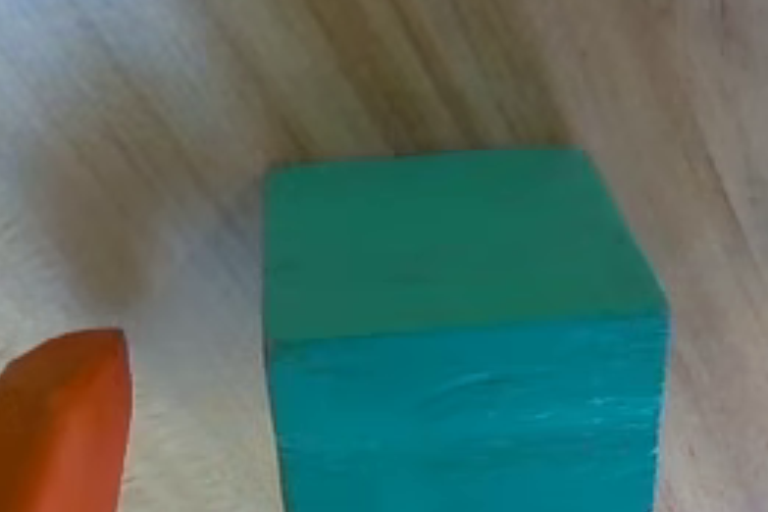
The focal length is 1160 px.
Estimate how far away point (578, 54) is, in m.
0.141
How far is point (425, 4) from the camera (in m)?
0.137
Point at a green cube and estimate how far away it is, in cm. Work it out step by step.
Pixel: (460, 375)
Edges: (268, 401), (667, 367)
Size in pixels = sqrt((667 - 268)**2 + (401 - 367)**2) = 400 px
Physical size ~ 4.0 cm
Depth = focal length * physical size / size in pixels = 1160 * 4.0 / 400 = 11.6 cm
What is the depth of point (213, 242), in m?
0.151
